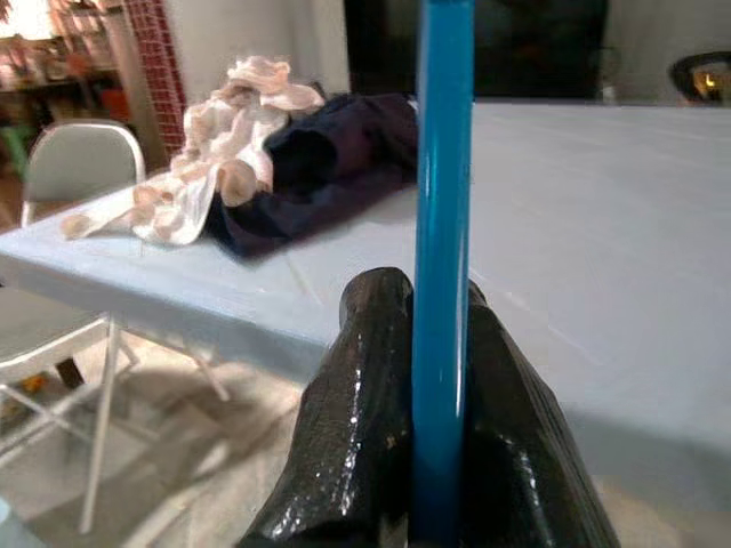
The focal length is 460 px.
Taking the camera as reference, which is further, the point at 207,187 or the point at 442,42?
the point at 207,187

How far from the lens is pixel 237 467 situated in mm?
1074

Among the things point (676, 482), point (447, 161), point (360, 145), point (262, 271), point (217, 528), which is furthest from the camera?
point (217, 528)

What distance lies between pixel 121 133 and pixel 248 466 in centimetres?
77.7

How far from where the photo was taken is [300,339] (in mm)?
249

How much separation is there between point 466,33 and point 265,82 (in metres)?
0.46

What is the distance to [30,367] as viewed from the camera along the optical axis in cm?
86.5

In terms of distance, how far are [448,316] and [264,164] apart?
1.153 ft

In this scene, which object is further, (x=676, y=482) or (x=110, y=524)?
(x=110, y=524)

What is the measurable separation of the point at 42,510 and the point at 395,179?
3.761ft

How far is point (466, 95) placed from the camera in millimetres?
69

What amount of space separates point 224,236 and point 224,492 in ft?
2.85

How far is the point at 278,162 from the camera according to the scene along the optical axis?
0.39 metres

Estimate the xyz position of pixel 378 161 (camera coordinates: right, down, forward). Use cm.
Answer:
(1.1, -9.5, 41.1)

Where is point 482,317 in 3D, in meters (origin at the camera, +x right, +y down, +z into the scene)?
(0.019, 0.008, 0.077)

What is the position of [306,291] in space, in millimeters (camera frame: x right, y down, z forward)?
(-37, 14, 291)

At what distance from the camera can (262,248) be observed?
339 mm

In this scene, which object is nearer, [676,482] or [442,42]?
[442,42]

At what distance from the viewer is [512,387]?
2.49 inches

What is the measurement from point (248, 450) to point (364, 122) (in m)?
0.95

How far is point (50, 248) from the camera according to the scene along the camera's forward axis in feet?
1.27

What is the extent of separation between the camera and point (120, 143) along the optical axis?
898mm

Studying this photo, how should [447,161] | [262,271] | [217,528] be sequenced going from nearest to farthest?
[447,161] < [262,271] < [217,528]
